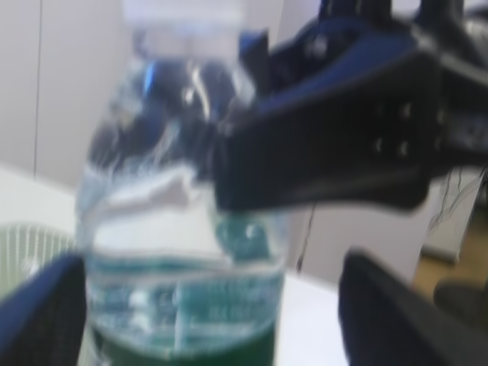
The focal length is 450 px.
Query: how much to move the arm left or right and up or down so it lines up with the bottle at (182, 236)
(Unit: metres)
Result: left 0.008, up 0.014
